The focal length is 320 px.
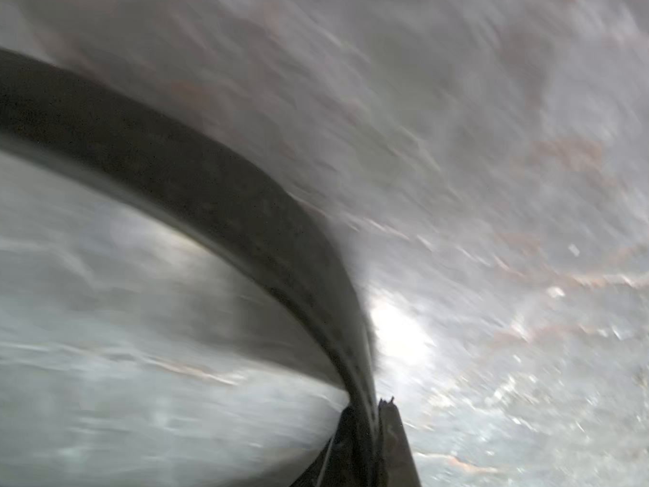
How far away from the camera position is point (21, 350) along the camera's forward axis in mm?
90

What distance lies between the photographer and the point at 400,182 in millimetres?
77

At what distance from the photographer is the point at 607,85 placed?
70mm

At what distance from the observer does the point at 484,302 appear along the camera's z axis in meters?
0.093

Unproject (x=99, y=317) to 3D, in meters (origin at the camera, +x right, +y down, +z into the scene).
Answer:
(-0.054, 0.017, 0.087)

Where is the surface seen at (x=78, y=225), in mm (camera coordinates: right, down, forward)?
(-51, -4, 77)

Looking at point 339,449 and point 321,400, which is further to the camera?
point 321,400

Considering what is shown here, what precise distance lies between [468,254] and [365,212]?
33mm

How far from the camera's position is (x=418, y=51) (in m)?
0.066

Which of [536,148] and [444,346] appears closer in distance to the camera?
[536,148]

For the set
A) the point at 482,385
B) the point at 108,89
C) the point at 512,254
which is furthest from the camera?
the point at 482,385

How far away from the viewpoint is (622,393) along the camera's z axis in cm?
11.7

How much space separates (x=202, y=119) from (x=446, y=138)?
53 mm

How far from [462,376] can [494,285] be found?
34mm

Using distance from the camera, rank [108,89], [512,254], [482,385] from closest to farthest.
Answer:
1. [108,89]
2. [512,254]
3. [482,385]

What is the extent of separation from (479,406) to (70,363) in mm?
126

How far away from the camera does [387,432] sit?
0.255 ft

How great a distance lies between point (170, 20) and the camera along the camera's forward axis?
64 millimetres

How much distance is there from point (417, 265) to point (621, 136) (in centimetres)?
6.3

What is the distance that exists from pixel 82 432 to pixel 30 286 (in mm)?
45

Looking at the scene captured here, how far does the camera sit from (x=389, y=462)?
0.070 metres

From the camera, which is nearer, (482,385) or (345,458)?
(345,458)

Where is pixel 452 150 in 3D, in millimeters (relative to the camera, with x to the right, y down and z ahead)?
(31, -21, 75)
